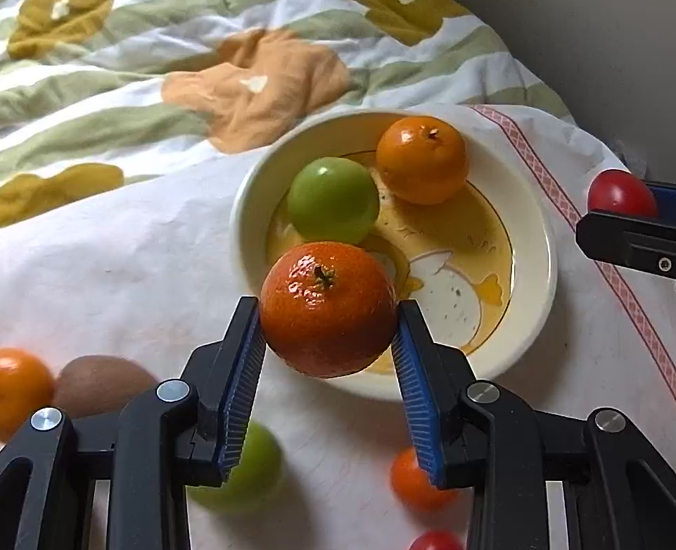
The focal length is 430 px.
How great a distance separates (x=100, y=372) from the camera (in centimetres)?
18.9

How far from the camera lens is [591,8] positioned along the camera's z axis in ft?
2.002

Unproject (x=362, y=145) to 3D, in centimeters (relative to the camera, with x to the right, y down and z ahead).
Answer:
(1.8, -9.1, 29.5)

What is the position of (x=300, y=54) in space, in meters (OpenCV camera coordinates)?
(-0.057, -0.326, 0.584)

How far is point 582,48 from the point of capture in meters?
0.684

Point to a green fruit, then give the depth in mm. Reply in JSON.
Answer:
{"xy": [254, 467], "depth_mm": 175}

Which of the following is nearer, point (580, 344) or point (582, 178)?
point (580, 344)

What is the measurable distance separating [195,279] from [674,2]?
2.643ft

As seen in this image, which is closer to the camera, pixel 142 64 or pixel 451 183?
pixel 451 183

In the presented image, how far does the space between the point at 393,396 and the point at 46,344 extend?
20.8 cm

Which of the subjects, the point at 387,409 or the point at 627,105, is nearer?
the point at 387,409

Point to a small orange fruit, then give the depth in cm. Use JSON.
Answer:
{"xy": [412, 481], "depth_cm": 19.2}

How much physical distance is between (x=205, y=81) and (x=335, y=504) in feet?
1.926

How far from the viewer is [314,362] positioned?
0.350ft

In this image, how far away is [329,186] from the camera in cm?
23.0

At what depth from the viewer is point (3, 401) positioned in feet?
0.547

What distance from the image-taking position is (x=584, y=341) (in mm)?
257

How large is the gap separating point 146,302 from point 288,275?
0.571ft

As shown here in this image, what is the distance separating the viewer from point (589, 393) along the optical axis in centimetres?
24.0
